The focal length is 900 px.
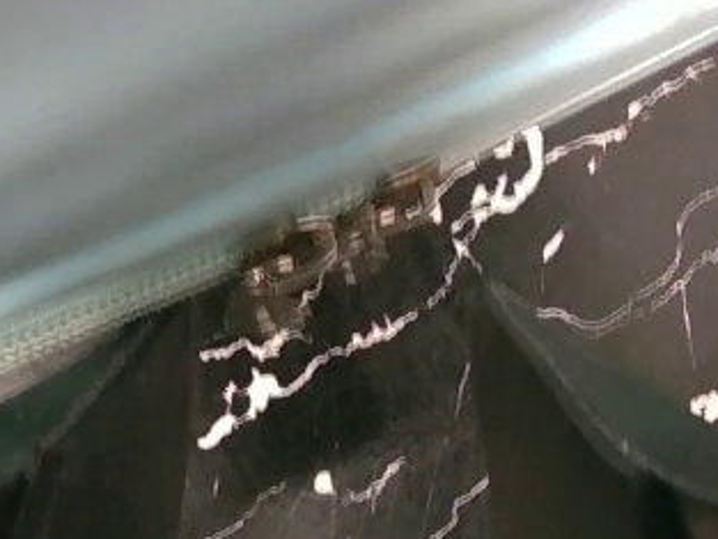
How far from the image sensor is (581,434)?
87mm

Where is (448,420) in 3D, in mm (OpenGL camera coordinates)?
(25, -43, -262)

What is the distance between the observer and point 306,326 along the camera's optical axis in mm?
253

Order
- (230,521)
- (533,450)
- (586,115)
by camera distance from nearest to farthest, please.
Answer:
(533,450) < (230,521) < (586,115)

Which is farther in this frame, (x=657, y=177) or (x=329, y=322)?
(x=657, y=177)

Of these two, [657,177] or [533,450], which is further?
[657,177]

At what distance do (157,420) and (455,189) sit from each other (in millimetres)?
155

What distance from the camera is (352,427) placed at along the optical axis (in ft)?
0.839

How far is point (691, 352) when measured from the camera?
11.02 inches

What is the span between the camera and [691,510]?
0.201 ft

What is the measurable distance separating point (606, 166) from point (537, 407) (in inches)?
7.29

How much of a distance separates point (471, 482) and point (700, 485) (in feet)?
0.653

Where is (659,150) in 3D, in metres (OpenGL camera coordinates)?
(0.093, 0.037, -0.278)

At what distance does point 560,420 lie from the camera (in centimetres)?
9.2

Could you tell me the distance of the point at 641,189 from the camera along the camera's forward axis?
27.6 cm

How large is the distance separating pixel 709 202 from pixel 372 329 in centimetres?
11.5

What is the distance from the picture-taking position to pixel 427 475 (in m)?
0.261
